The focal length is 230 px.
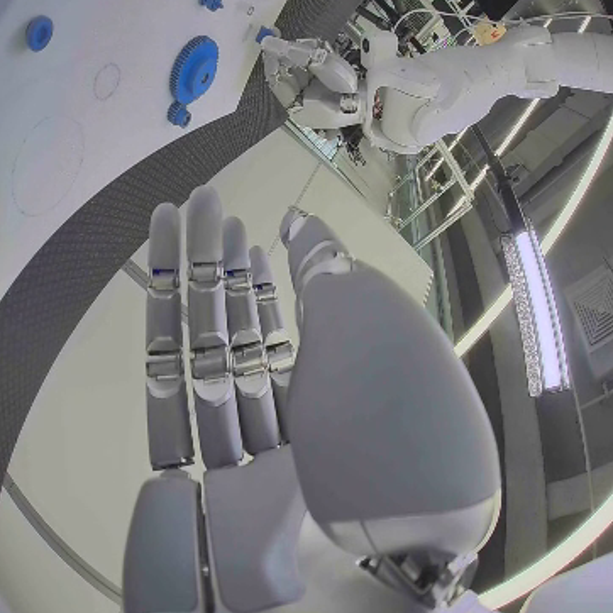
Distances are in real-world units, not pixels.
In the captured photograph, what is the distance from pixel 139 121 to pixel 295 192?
113.5 centimetres

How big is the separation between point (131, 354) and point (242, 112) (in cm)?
68.5

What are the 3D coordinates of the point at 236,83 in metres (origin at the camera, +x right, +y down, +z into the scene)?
(-0.103, -0.251, 0.258)

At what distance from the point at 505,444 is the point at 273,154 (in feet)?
8.690

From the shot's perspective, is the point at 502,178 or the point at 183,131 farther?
the point at 502,178

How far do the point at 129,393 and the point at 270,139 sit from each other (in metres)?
1.141

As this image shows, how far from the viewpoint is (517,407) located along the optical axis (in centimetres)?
148.1

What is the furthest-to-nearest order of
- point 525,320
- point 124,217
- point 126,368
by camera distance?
point 126,368
point 525,320
point 124,217

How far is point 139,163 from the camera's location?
196 millimetres

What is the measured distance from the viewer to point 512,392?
62.21 inches

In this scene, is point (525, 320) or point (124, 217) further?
point (525, 320)

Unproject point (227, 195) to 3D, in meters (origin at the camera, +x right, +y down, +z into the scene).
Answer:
(-0.396, -0.441, 1.061)

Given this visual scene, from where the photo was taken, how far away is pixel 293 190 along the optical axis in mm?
1216

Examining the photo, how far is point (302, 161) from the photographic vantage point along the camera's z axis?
1192mm

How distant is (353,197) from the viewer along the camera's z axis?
1.240m

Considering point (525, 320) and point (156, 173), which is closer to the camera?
point (156, 173)

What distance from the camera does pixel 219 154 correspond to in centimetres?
38.8

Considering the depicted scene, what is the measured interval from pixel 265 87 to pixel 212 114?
0.146 m

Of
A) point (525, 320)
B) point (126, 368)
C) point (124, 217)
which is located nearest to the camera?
point (124, 217)

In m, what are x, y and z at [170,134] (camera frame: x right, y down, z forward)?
(-0.158, -0.156, 0.209)

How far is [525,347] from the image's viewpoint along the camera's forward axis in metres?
0.416

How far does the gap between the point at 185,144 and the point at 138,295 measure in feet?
1.907

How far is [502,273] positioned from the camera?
194.8 centimetres
